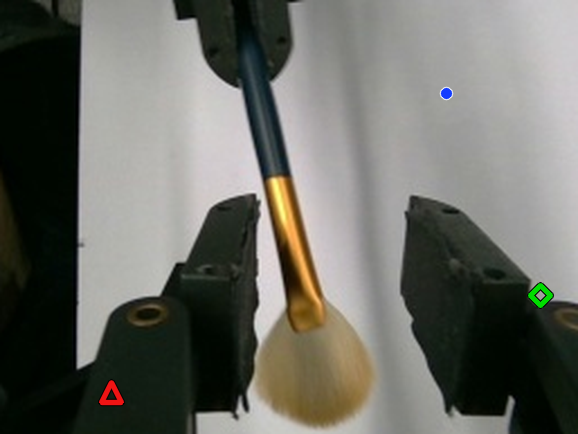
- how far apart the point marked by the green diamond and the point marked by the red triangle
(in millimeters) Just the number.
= 208
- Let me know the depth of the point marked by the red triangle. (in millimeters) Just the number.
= 55
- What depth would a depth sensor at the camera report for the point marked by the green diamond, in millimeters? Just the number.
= 216
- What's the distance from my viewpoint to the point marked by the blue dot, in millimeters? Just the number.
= 238
